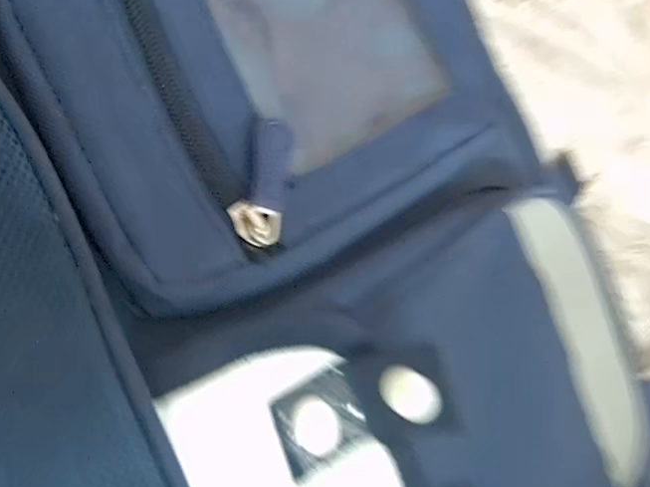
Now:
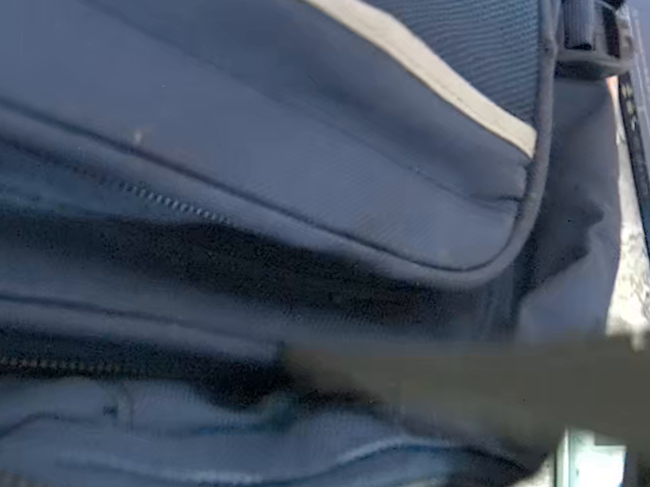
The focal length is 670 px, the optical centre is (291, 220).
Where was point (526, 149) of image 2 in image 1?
out of view
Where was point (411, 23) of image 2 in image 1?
out of view
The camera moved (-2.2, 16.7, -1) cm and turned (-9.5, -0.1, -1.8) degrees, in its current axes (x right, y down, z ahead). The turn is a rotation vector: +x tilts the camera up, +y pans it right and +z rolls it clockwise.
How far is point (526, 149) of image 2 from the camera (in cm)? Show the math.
Match in image 1: out of view, so can't triangulate
Estimated depth ≈ 17.6 cm
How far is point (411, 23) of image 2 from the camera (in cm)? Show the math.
Match in image 1: out of view, so can't triangulate
Estimated depth ≈ 15.5 cm
